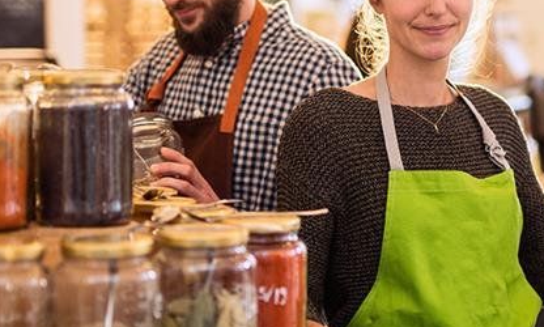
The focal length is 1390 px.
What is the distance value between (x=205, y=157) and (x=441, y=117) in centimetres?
65

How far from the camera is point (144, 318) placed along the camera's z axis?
1524mm

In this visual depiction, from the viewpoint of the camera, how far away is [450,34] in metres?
2.40

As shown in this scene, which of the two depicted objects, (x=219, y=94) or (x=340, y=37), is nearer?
(x=219, y=94)

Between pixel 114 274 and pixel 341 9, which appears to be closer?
pixel 114 274

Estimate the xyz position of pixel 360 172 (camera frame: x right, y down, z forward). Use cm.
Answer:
(15, 1, 236)

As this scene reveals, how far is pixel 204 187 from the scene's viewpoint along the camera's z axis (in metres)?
2.60

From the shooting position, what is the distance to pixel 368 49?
3.00 metres

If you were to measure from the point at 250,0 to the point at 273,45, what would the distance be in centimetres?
11

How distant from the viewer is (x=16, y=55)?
3070mm

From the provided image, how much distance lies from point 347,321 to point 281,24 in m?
0.90

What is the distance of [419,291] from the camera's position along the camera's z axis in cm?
233

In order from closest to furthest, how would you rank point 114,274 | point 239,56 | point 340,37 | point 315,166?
point 114,274 → point 315,166 → point 239,56 → point 340,37

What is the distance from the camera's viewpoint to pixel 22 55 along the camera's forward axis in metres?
3.05

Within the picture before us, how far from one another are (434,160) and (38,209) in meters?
0.91

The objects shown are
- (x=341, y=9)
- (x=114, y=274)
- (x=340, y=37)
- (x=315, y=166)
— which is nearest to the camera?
(x=114, y=274)

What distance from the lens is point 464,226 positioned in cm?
238

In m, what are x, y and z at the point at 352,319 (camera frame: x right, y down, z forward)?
(0.14, 0.27, 2.37)

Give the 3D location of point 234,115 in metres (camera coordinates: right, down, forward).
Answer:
(-0.08, -0.10, 2.95)

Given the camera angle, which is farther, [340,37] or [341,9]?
[341,9]

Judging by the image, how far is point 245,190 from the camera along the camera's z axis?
9.61 feet

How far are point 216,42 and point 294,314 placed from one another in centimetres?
138

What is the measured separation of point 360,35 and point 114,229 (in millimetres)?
1263
